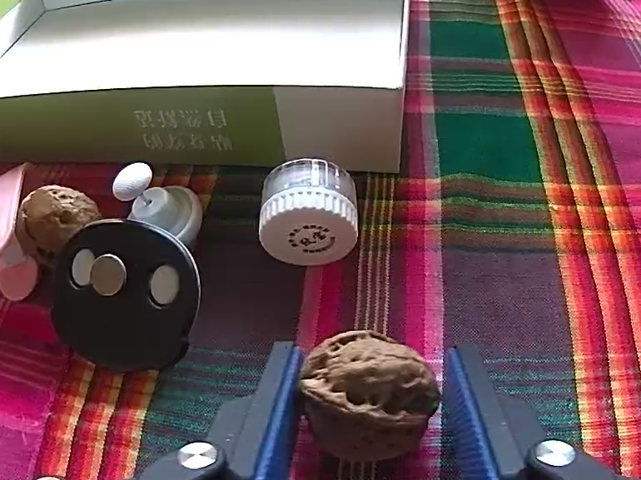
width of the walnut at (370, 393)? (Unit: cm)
2.8 centimeters wide.
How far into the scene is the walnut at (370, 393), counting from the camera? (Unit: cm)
Roughly 10.2 centimeters from the viewpoint.
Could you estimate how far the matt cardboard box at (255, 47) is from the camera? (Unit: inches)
It's about 8.6 inches away.
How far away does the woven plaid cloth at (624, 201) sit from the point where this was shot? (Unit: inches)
About 6.4 inches from the camera.
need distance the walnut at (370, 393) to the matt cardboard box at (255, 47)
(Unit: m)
It comes to 0.173 meters.
